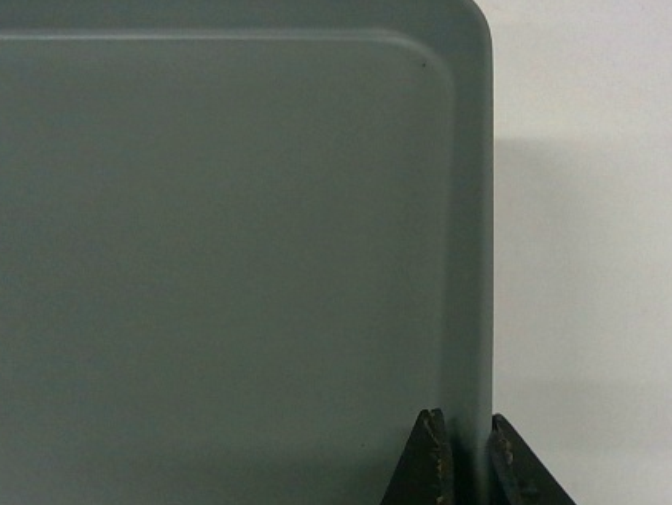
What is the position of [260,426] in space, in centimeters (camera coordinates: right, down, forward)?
(-1.3, 3.0, 11.1)

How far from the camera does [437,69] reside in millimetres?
162

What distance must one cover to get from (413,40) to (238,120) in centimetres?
5.0

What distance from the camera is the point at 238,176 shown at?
14.7 centimetres

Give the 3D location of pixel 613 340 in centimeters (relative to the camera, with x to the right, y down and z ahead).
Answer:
(8.5, 2.7, 18.7)

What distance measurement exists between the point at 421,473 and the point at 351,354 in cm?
3.9

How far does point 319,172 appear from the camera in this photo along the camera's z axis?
14.4 centimetres

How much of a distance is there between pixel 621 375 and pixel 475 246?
9.6 centimetres

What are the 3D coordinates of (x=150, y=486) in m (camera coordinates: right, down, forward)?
(-0.031, 0.039, 0.106)

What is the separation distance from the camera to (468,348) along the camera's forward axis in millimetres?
107

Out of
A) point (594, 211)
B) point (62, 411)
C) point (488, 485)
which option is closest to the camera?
point (488, 485)

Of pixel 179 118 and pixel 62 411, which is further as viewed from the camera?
pixel 179 118

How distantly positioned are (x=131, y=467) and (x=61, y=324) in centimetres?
3.4

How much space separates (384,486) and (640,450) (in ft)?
0.329

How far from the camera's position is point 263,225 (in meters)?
0.137

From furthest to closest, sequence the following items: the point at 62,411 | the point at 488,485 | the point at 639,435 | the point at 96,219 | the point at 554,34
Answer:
1. the point at 554,34
2. the point at 639,435
3. the point at 96,219
4. the point at 62,411
5. the point at 488,485

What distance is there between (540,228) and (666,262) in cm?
4.2

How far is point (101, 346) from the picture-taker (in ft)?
0.404

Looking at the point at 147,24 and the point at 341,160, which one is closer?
the point at 341,160

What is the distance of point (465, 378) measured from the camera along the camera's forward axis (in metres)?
0.104

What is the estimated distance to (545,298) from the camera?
0.649 feet

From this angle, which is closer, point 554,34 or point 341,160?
point 341,160

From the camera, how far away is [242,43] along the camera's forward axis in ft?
0.576
